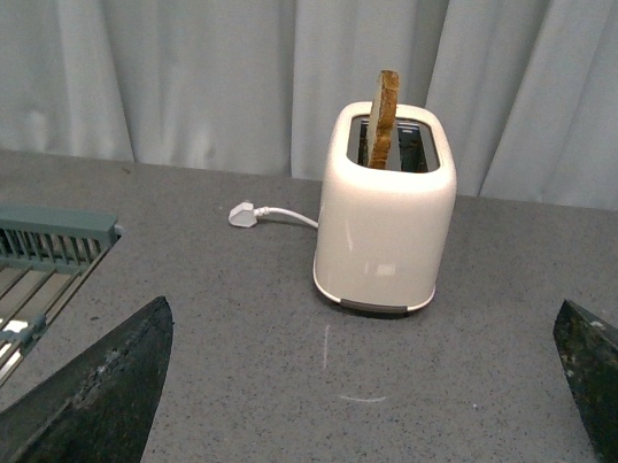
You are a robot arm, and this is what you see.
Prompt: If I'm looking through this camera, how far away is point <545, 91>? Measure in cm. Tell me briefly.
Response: The range from the camera to point <545, 91> is 61 cm.

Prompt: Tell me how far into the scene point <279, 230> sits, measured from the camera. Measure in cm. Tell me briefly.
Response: The camera is separated from point <279, 230> by 62 cm.

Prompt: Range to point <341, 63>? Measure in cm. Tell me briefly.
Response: The range from the camera to point <341, 63> is 64 cm.

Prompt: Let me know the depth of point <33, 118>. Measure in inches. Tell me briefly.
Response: Point <33, 118> sits 30 in from the camera.

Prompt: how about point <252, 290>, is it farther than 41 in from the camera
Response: No

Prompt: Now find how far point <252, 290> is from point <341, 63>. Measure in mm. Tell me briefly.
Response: Taking depth into account, point <341, 63> and point <252, 290> are 340 mm apart.

